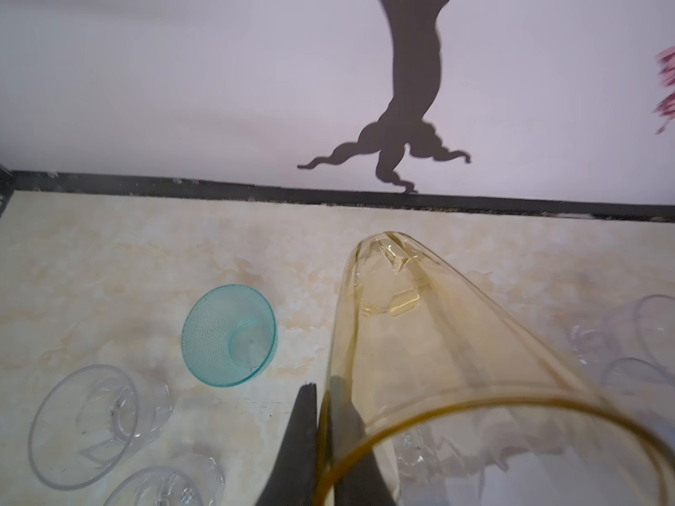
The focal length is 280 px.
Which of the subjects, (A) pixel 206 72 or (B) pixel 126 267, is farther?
(B) pixel 126 267

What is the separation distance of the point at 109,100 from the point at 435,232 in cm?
45.1

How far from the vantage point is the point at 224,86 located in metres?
0.303

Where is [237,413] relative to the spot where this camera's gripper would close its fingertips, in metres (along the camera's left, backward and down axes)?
(0.107, -0.222, 0.121)

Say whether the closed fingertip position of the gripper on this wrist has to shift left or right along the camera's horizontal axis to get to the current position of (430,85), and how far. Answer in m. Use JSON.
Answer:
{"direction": "right", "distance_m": 0.108}

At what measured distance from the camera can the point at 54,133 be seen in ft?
1.152

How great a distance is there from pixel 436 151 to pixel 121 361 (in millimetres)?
471

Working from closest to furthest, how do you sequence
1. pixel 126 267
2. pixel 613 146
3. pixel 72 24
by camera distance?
pixel 72 24 → pixel 126 267 → pixel 613 146

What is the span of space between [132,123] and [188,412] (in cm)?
33.7

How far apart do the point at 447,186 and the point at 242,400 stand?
40.2cm

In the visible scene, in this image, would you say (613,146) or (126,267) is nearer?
(126,267)

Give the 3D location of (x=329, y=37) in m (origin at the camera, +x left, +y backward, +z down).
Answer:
(0.008, -0.264, -0.194)

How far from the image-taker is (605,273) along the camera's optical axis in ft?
1.403

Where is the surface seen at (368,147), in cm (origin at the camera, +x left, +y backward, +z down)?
(-4.1, -38.8, -13.6)

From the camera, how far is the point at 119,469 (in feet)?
0.951

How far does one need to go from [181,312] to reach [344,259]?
0.221 metres

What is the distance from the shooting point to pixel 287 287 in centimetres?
37.4

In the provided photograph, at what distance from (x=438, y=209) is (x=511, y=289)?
0.478 ft

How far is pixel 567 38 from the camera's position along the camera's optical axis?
27.3 cm

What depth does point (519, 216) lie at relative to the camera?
44.9cm

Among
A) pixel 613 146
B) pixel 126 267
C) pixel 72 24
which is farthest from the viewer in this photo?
pixel 613 146

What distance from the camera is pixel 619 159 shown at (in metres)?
0.415

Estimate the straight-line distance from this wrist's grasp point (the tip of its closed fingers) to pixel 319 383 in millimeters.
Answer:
261

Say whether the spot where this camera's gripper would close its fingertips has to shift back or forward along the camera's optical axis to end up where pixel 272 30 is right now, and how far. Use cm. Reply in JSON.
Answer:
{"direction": "forward", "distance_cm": 16.0}

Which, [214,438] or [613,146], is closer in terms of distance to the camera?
[214,438]

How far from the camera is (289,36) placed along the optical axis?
0.855ft

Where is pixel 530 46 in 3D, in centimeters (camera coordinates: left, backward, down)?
(-18.8, -28.0, -19.0)
